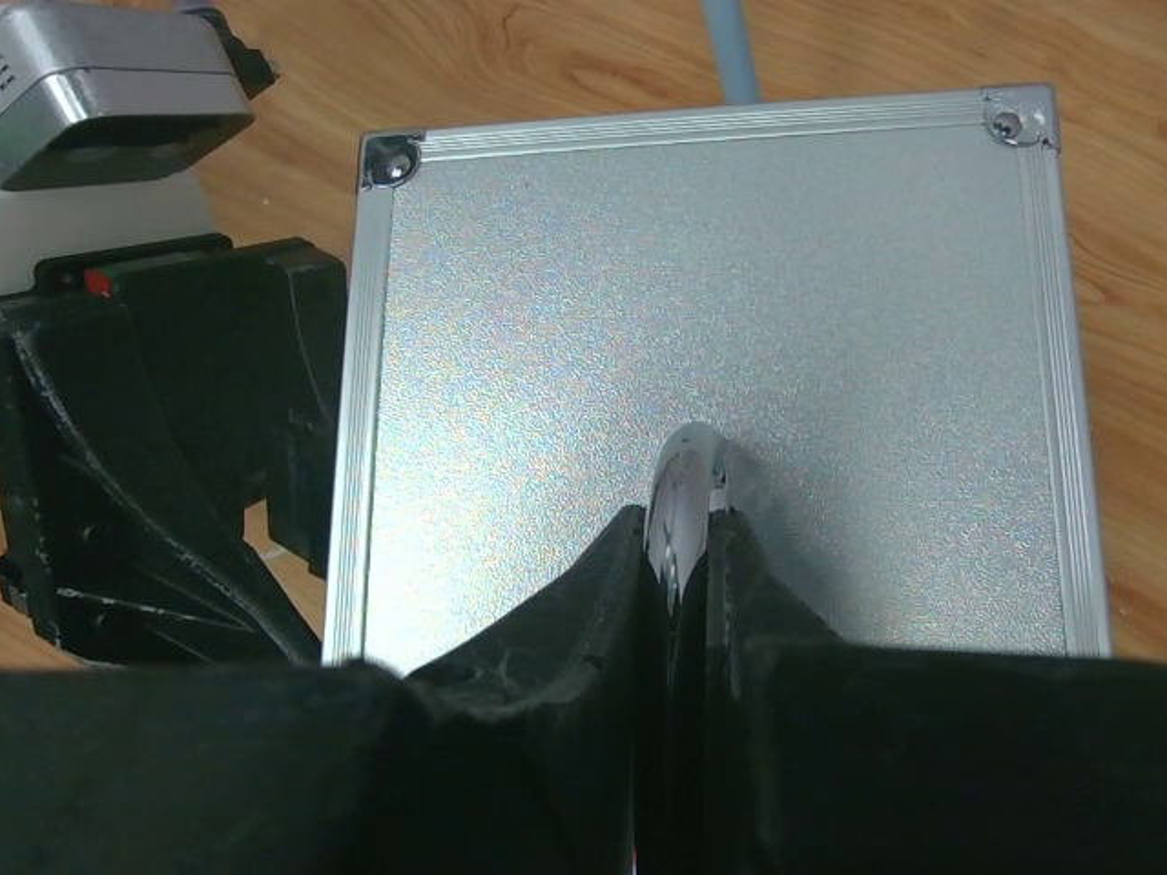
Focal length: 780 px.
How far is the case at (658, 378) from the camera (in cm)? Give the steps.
Real span: about 15.1 cm
Endpoints: (343, 386), (1079, 369)
Span in the image = sqrt((1079 - 343)^2 + (386 - 369)^2) = 736 px
Depth = focal length * real span / span in the image = 780 * 15.1 / 736 = 16.0 cm
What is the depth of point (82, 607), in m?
0.187
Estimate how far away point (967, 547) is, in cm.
14.9
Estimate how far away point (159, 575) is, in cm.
19.3
